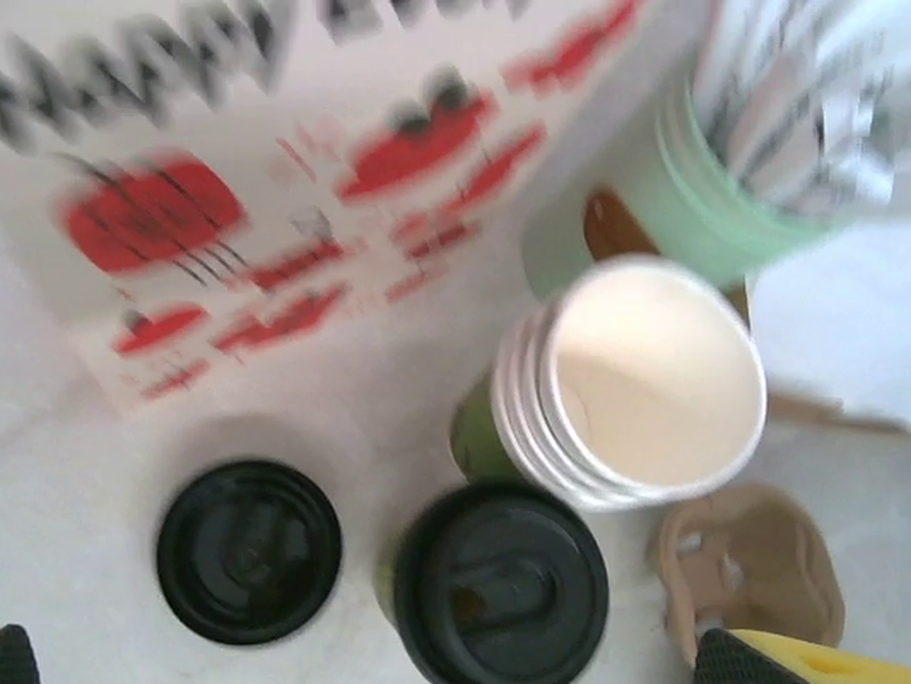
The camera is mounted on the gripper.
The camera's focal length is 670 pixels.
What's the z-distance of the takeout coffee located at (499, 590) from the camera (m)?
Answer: Approximately 0.254 meters
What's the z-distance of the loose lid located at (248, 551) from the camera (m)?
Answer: Approximately 0.337 meters
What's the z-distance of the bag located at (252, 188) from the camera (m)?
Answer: Approximately 0.193 meters
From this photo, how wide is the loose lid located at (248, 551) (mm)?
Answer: Approximately 88 millimeters
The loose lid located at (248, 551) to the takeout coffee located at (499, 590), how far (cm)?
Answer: Approximately 13.7 centimeters
